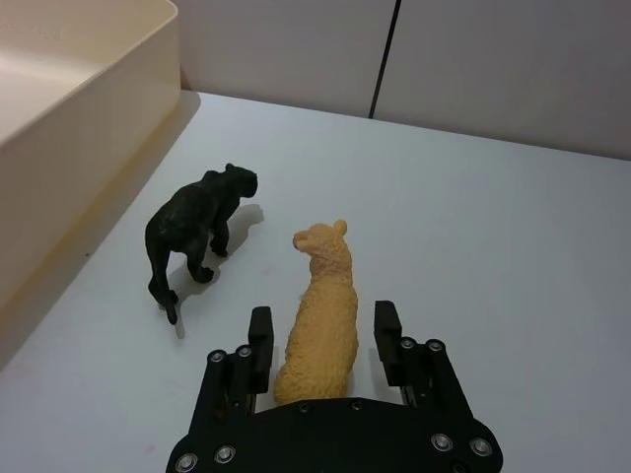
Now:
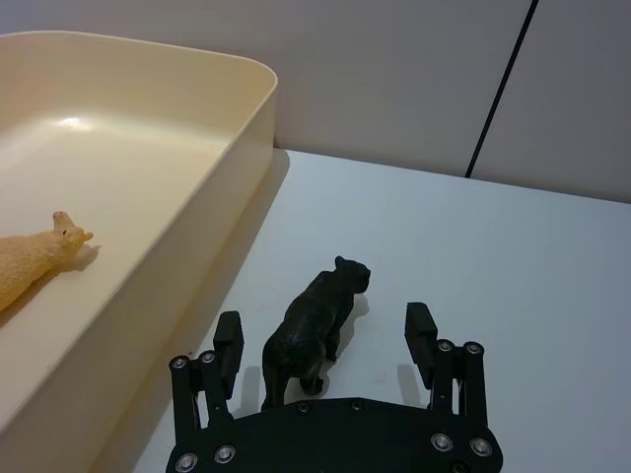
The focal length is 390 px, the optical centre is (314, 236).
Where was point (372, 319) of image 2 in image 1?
[266, 229]
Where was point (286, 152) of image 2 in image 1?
[198, 94]
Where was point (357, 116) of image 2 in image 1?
[263, 57]
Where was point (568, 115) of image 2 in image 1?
[450, 55]
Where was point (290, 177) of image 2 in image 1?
[198, 114]
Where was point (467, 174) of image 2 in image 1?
[370, 115]
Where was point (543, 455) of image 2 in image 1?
[405, 321]
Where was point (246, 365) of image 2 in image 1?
[142, 263]
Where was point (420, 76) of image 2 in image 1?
[317, 15]
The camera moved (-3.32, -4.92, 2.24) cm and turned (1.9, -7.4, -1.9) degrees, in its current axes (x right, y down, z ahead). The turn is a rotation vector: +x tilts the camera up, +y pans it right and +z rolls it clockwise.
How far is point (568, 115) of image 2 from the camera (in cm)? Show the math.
In image 1: (450, 55)
Lens distortion: small
Corrected for the turn = (450, 55) rotated by (-1.9, 7.4, 1.9) degrees = (513, 66)
Parallax in x = 513 - 568 = -55 px
Pixels from centre = 513 - 314 = 199 px
Depth = (focal length * move right - pixels from centre * move ahead) / parallax = (390 * (-3.32) - 199 * 2.24) / (-55) = (-1294.8 - 445.76) / (-55) = -1740.56 / (-55) = 31.6 cm
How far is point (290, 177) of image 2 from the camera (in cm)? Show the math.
In image 1: (198, 114)
Lens distortion: small
Corrected for the turn = (198, 114) rotated by (-1.9, 7.4, 1.9) degrees = (256, 128)
Parallax in y = 128 - 177 = -49 px
Pixels from centre = 128 - 236 = -108 px
Depth = (focal length * move down - pixels from centre * move ahead) / parallax = (390 * (-4.92) - (-108) * 2.24) / (-49) = (-1918.8 - (-241.92)) / (-49) = -1676.88 / (-49) = 34.2 cm
